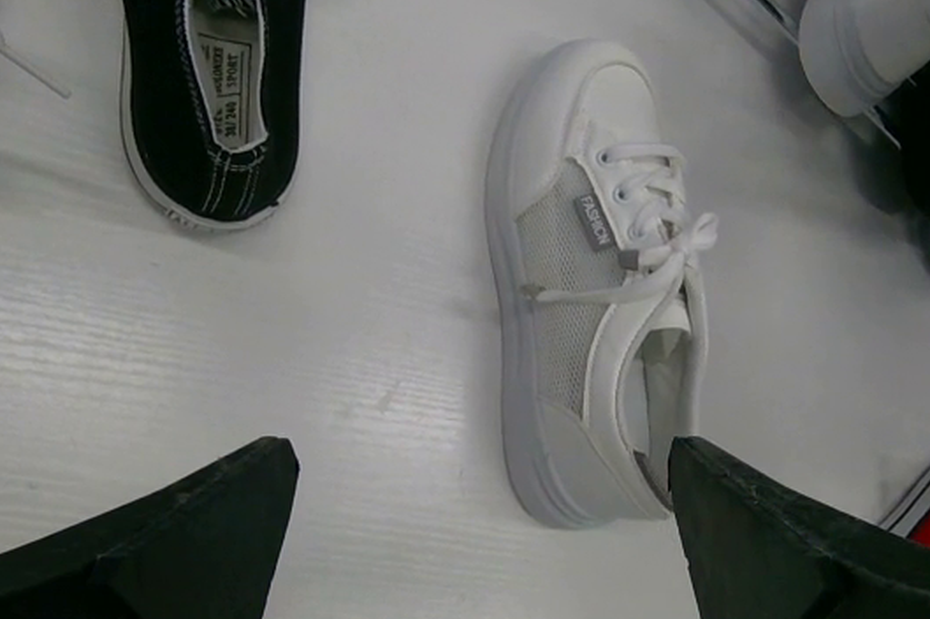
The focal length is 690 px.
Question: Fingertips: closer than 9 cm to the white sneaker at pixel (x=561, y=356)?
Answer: no

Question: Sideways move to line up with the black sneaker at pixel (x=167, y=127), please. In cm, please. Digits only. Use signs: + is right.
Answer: -10.6

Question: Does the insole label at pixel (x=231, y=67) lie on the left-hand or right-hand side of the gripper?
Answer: left

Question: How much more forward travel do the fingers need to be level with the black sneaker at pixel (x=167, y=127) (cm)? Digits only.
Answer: 12.5

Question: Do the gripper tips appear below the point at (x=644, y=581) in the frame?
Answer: no

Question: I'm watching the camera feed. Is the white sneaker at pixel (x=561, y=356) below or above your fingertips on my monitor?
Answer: above

